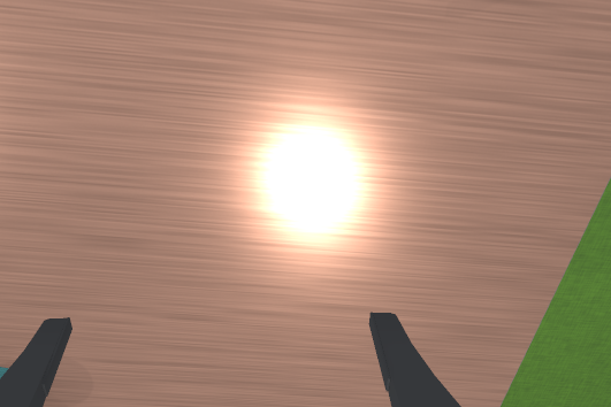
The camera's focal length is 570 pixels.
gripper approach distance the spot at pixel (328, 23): 4 inches
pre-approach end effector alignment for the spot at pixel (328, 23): 1 inch right, 2 inches up
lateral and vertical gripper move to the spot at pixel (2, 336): 5 inches left, 4 inches down
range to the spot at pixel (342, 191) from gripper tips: 5 inches
